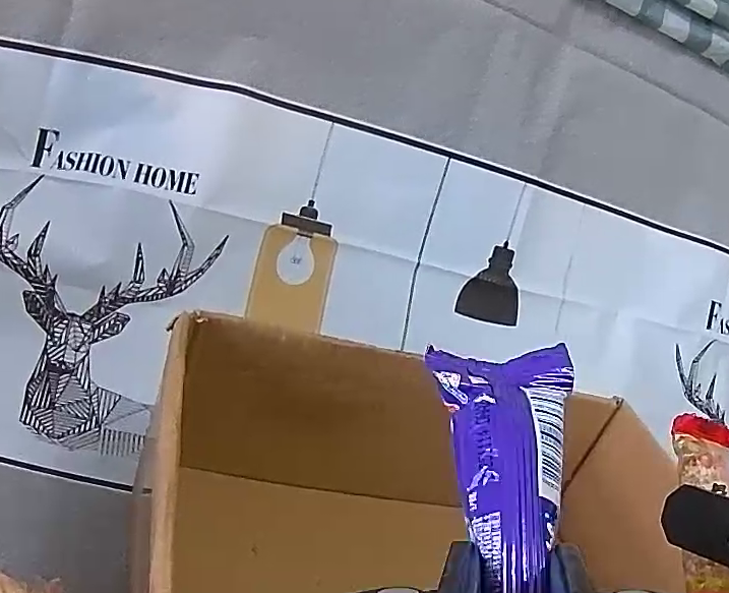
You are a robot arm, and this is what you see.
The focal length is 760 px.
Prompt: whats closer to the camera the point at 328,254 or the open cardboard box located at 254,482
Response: Should be the open cardboard box located at 254,482.

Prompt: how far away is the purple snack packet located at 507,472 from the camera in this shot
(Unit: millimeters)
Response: About 140mm.

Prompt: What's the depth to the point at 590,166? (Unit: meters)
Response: The depth is 0.638m.

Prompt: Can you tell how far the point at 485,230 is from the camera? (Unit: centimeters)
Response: Maybe 61.9cm.

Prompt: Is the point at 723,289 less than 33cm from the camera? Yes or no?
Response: No.

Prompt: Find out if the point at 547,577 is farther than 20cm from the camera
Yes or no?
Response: No.

